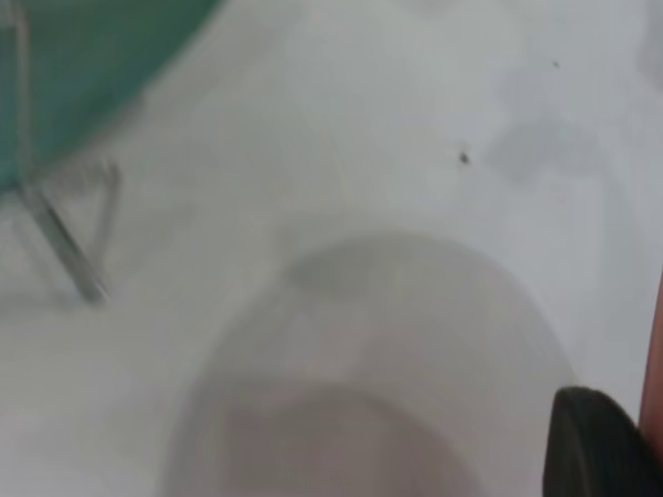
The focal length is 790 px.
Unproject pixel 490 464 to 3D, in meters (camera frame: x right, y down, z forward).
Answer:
(0.059, 0.080, 0.293)

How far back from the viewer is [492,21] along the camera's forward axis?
1.220 ft

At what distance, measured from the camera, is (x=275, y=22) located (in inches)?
12.48

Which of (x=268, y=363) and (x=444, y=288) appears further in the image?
(x=444, y=288)

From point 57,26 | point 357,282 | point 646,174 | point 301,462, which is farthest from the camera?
point 646,174

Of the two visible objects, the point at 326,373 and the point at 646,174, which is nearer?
the point at 326,373

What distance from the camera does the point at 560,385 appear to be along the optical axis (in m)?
0.318

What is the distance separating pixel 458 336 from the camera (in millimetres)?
306

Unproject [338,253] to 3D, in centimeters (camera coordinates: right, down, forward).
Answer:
(0.3, 0.2, 29.5)

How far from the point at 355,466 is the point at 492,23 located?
0.216m

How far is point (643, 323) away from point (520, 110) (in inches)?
4.29

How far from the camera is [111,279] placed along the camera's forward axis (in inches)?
10.07

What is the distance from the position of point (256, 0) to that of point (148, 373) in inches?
6.10

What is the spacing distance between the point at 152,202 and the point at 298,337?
0.069 m

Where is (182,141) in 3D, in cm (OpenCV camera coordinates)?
(-5.3, -3.8, 28.2)

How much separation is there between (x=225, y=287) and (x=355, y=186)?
70 mm

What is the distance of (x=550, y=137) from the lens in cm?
36.3

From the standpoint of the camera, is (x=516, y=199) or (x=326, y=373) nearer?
(x=326, y=373)

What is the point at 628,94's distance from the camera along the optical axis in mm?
397

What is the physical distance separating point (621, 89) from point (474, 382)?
0.599ft

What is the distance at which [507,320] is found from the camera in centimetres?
31.8

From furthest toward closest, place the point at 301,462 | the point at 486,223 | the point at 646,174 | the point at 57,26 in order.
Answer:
the point at 646,174, the point at 486,223, the point at 301,462, the point at 57,26

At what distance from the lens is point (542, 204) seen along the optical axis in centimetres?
34.7
